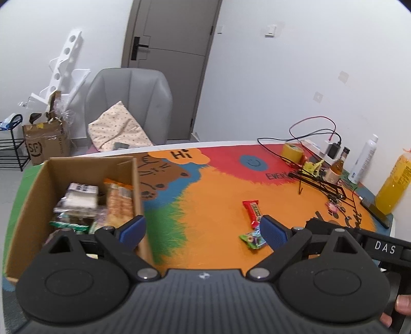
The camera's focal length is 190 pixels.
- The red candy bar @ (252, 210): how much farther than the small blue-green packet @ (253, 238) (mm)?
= 60
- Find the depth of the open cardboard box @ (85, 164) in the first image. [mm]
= 262
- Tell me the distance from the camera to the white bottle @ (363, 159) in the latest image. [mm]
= 598
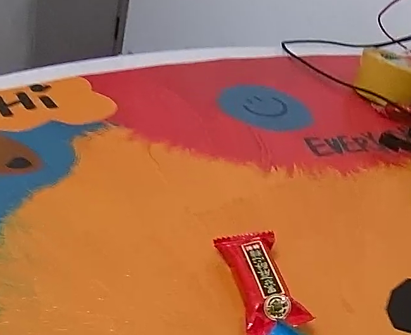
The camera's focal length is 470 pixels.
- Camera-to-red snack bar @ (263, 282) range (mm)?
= 241
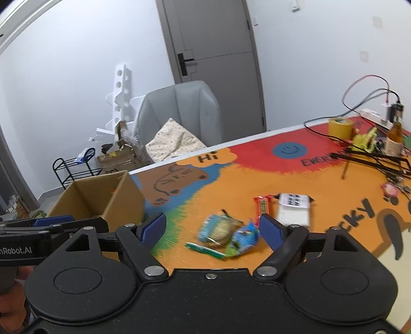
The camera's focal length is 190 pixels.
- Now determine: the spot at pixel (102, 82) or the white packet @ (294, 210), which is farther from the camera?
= spot at pixel (102, 82)
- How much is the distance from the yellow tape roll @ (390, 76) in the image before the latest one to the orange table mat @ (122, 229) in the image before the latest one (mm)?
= 377
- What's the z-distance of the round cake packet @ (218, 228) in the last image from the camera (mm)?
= 284
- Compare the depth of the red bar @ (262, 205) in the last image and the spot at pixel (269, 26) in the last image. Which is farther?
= spot at pixel (269, 26) in the last image
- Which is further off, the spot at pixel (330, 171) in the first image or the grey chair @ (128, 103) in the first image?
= grey chair @ (128, 103) in the first image
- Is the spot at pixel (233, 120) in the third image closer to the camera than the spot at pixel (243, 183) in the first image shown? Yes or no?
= No
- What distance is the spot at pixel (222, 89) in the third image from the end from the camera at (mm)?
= 1649
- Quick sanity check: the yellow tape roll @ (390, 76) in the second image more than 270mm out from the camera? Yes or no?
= Yes
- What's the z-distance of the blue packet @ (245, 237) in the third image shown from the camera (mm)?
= 248
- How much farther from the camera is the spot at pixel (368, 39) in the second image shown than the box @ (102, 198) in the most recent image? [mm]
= 649
